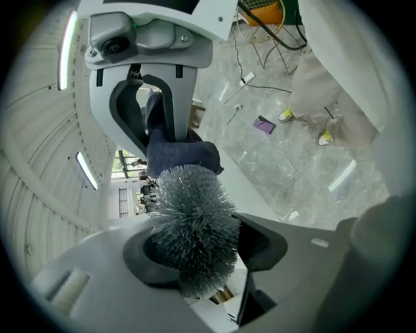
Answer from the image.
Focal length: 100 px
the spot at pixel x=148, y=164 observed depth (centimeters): 9.3
